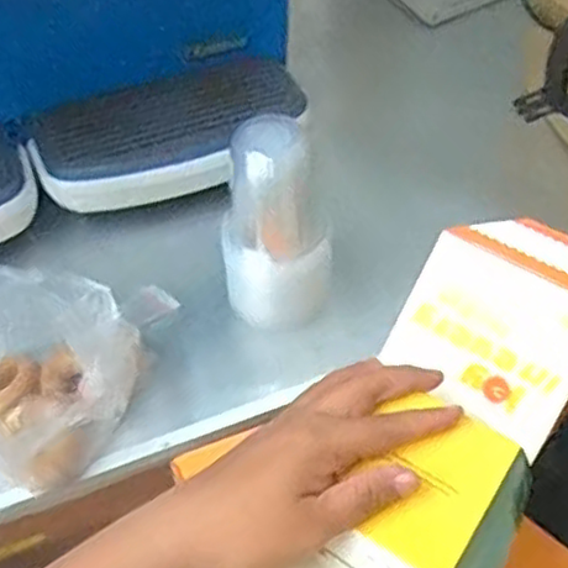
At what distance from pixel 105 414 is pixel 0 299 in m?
0.125

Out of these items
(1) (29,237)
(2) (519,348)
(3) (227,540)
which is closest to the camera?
(3) (227,540)

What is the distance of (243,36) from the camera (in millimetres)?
808

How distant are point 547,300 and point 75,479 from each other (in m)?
0.373

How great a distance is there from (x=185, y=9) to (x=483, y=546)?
57.2cm

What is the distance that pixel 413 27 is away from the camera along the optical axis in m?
1.006

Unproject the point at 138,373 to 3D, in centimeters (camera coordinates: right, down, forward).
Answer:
(-11.6, 7.2, 66.1)

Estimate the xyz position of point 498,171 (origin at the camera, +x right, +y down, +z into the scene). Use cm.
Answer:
(23.5, -12.4, 90.1)

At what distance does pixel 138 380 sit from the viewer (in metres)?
0.661

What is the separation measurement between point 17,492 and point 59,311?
5.81 inches

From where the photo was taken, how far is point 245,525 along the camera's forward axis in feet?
1.307

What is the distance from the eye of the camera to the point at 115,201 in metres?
0.782

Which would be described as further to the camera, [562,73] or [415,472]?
[562,73]

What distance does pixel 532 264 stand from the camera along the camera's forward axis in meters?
0.481

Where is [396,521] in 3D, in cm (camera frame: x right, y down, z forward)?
(5.8, 12.1, 41.5)

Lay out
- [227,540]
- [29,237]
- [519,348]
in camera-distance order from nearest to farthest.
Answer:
[227,540] → [519,348] → [29,237]

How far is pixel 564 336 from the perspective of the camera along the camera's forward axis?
47.1 cm

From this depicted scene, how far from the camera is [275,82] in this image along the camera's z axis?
0.821 m

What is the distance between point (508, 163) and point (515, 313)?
446 millimetres

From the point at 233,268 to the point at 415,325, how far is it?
0.725 feet

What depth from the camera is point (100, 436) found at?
0.626 meters

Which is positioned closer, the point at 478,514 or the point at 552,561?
the point at 478,514

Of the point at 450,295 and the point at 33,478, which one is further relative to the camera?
the point at 33,478
